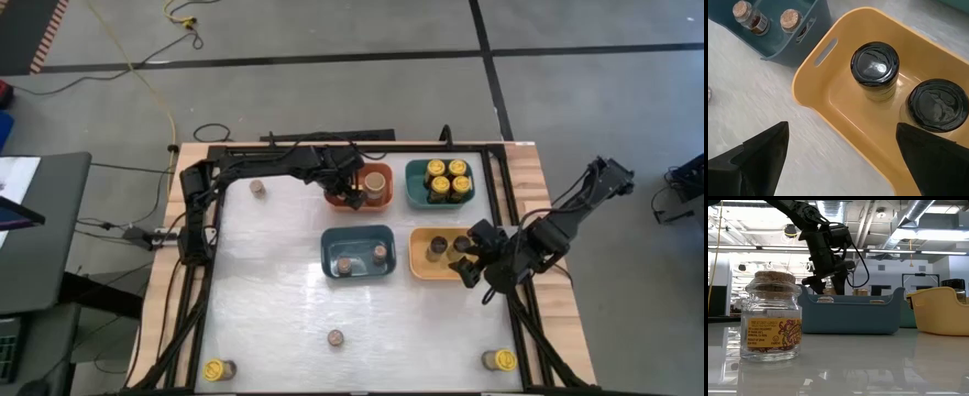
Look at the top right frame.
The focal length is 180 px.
Distance of the yellow bin at (830,93) from the lens?
Answer:
27.4 cm
Tell me the distance from the viewpoint to the surface at (964,109).
Answer:
13.6 cm
Camera-to-surface at (721,64) range?
Answer:
35.9 cm
